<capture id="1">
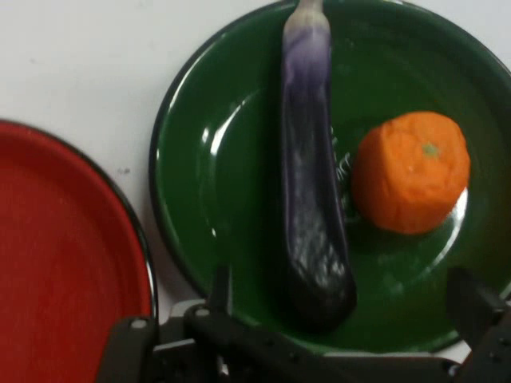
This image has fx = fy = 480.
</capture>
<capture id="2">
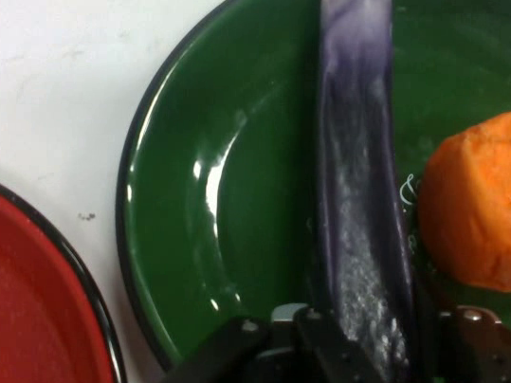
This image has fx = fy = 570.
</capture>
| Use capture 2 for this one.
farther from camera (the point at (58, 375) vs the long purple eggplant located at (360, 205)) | point at (58, 375) |
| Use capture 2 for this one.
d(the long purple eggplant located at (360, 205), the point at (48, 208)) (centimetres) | 14 |
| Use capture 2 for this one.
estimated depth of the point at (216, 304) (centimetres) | 23 |
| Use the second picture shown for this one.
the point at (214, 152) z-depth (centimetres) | 25 |
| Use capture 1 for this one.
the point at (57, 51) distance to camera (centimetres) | 34 |
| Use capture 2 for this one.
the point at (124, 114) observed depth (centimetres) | 27 |
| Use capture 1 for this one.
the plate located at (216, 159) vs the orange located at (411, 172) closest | orange |
